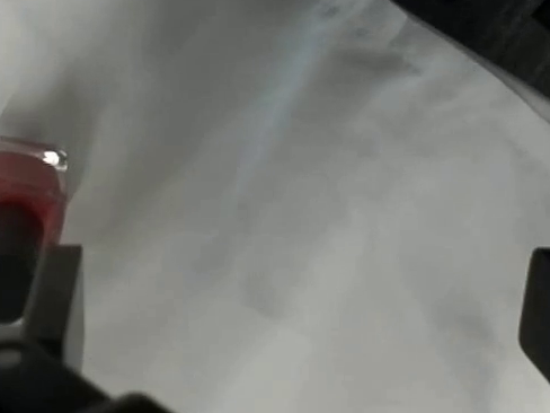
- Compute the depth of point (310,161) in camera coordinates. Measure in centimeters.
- 26.6 cm
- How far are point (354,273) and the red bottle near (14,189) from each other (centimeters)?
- 12.5 cm
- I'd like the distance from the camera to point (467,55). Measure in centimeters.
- 26.3 cm
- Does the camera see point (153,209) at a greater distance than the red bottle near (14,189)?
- yes
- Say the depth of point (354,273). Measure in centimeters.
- 28.4 cm
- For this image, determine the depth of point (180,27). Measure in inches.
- 9.5 in
